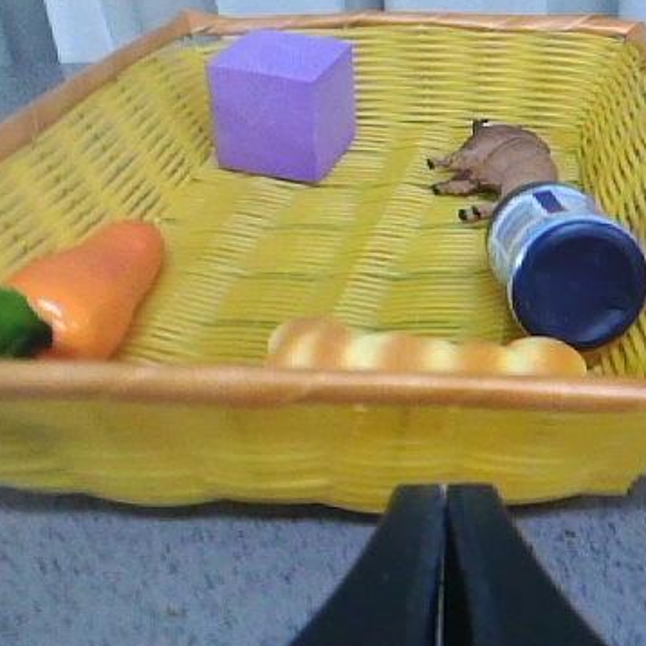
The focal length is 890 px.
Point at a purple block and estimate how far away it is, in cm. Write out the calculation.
Position in the image: (282, 96)
Edge pixels: (281, 31), (281, 177)
Span in the image = 177 - 31 = 146 px
Real span ≈ 8.1 cm
Depth = focal length * real span / span in the image = 890 * 8.1 / 146 = 49.4 cm
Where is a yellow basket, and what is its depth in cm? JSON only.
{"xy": [183, 421], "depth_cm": 23.1}
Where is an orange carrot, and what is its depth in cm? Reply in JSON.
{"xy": [85, 289], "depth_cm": 31.8}
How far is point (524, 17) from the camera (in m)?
0.538
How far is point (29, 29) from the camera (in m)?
0.722
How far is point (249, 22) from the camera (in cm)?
53.6
